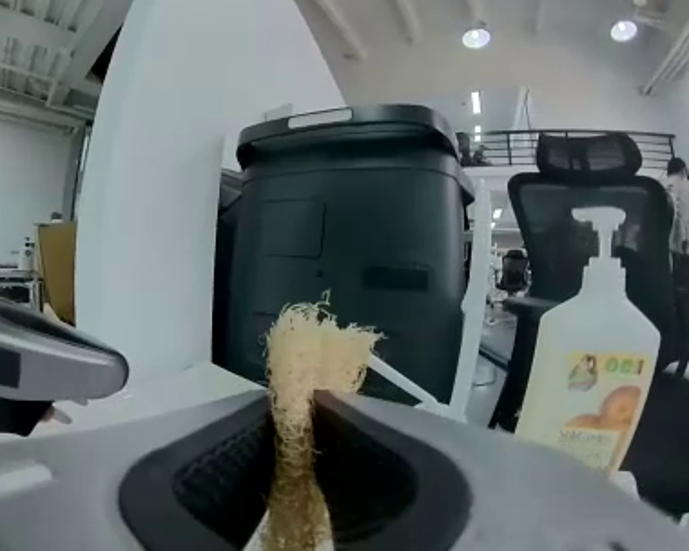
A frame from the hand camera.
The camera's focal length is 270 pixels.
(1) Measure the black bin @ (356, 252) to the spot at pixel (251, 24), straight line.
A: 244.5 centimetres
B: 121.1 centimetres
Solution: A
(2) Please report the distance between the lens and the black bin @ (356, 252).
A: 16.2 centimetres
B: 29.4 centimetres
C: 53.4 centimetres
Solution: C
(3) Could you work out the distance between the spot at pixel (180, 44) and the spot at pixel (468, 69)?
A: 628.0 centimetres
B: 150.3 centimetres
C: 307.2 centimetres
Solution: A
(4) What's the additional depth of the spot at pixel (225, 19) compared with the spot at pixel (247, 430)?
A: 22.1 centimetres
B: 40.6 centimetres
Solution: B
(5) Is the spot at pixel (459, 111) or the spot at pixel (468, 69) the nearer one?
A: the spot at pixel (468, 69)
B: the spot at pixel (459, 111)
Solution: A
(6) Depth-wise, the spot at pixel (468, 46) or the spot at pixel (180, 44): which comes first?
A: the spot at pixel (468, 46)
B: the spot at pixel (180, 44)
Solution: B
